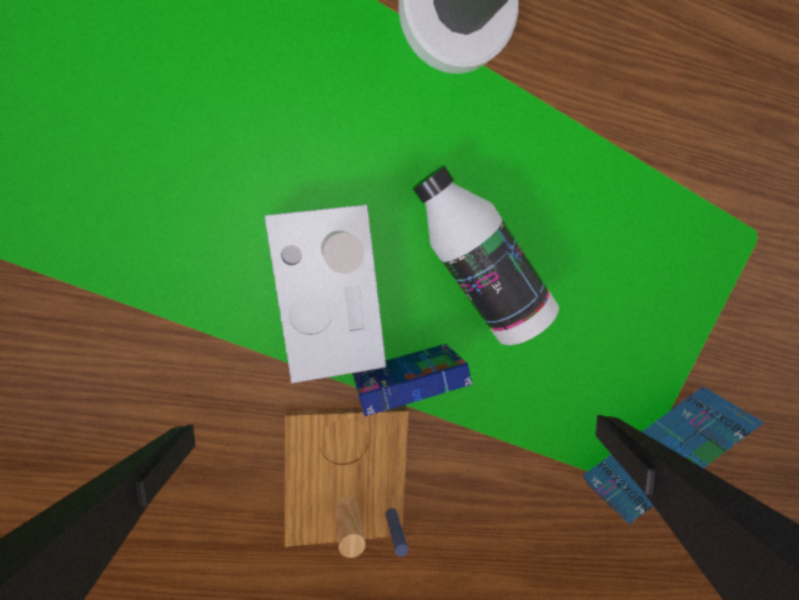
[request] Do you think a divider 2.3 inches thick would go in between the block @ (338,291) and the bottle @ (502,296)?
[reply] No.
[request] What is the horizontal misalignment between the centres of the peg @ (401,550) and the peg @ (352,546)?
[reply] 1.6 inches.
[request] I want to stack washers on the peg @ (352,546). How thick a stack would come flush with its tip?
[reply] 2.0 inches.
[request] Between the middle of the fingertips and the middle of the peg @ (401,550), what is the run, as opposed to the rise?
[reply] 8.4 inches.
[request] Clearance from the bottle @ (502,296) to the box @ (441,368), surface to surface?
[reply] 1.4 inches.
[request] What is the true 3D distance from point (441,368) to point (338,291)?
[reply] 3.9 inches.
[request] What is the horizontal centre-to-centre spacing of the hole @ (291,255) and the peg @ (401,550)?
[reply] 9.8 inches.
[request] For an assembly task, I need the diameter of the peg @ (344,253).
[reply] 1.0 inches.
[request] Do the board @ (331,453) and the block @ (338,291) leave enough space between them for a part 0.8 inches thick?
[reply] Yes.
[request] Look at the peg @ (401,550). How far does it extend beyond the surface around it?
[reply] 1.9 inches.
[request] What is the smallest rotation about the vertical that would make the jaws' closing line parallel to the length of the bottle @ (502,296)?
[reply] 54 degrees.
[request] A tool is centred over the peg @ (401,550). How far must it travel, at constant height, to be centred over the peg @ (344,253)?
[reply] 9.6 inches.
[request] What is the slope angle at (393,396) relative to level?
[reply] 0 degrees.
